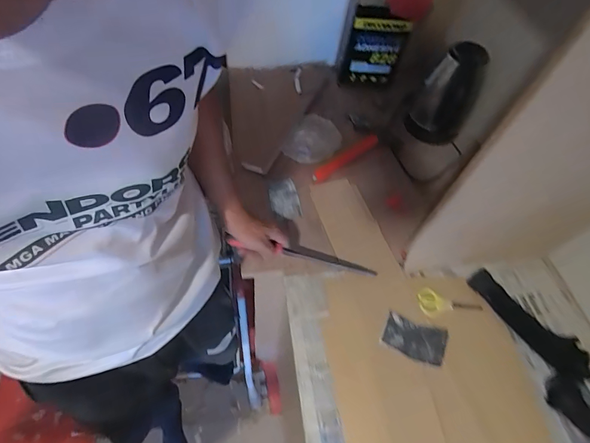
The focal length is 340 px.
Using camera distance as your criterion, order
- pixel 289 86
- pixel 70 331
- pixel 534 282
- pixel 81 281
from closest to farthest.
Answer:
pixel 81 281, pixel 70 331, pixel 534 282, pixel 289 86

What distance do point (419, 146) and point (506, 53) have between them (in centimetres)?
26.6

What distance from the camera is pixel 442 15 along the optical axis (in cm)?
89.2

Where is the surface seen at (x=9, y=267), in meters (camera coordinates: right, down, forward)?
(-0.213, 0.035, 0.240)

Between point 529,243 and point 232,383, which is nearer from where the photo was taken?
point 529,243

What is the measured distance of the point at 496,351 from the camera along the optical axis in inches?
24.94

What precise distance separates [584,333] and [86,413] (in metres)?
0.891

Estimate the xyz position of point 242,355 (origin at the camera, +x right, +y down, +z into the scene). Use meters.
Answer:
(-0.185, 0.471, 1.188)

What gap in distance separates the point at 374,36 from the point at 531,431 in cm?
90.1

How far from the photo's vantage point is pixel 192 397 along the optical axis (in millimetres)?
1317

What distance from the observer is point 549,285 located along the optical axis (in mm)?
708

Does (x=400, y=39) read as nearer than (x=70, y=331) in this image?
No

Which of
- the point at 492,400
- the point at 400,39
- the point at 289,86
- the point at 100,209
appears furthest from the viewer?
the point at 289,86

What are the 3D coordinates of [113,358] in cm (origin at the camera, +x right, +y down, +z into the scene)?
(-24.3, 18.4, 44.1)

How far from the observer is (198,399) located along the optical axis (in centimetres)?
132.3

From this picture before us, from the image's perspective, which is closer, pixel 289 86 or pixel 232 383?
pixel 289 86

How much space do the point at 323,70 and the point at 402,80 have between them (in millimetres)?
233

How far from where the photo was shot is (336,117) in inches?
38.57

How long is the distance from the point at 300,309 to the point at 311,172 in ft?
1.119

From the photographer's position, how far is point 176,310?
0.465 meters

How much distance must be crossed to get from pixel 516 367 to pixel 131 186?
0.687 metres

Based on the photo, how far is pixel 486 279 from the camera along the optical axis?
72.6 centimetres

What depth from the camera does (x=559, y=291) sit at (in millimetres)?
697
